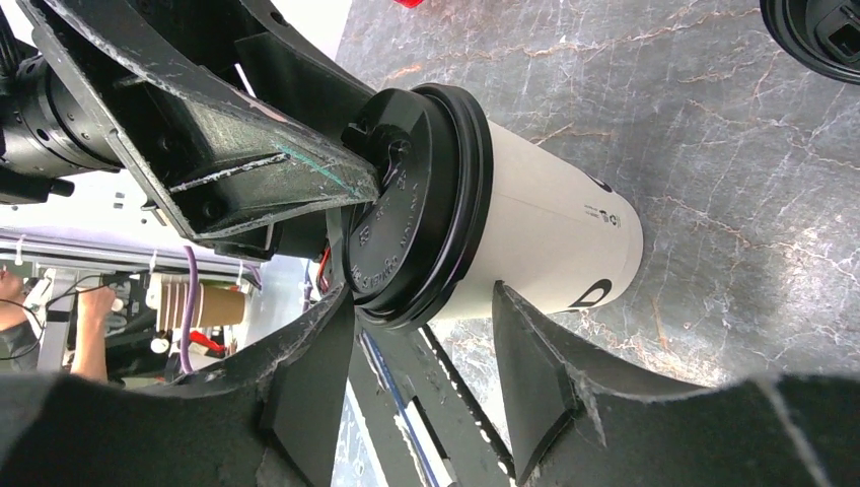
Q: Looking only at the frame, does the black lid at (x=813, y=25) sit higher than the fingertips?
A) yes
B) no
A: A) yes
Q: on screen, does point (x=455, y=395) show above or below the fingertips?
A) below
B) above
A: A) below
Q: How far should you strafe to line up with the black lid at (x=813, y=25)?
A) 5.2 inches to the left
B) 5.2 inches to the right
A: B) 5.2 inches to the right
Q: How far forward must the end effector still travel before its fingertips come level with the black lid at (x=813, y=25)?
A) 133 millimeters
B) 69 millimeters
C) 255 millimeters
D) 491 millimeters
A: B) 69 millimeters
